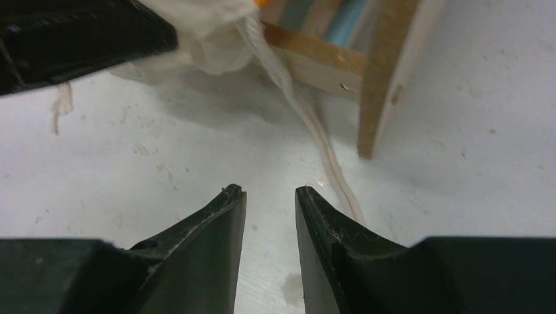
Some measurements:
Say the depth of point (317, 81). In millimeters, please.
That's 200 mm.
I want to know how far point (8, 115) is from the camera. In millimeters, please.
388 mm from the camera.
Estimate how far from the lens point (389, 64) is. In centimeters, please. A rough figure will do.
The depth is 11 cm.
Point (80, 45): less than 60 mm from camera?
nope
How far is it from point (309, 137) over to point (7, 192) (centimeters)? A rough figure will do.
The distance is about 38 cm.
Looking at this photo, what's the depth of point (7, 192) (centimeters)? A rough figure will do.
Looks like 36 cm.
